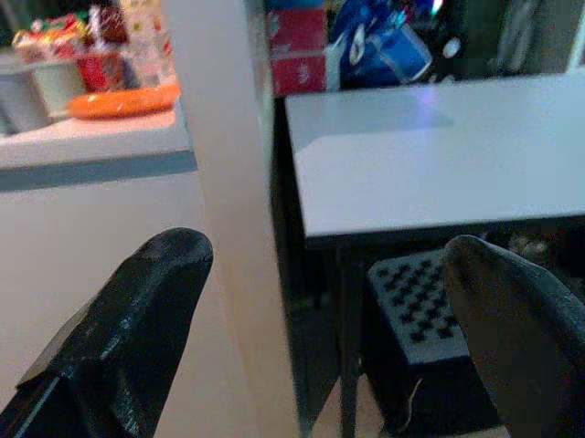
sensor-to-pixel [55, 21] distance - 87.4 centimeters
distant one of pixel [142, 411], pixel [288, 75] - pixel [288, 75]
pixel [313, 112] camera distance - 79.1 centimeters
pixel [143, 43] camera distance - 71.7 centimeters
pixel [303, 409] vs pixel [132, 49] nearer camera - pixel [132, 49]
Distance (pixel [142, 411], pixel [132, 49]) - 80.9 centimeters
Euclidean distance pixel [303, 409] to pixel [55, 21] - 107.9 centimeters
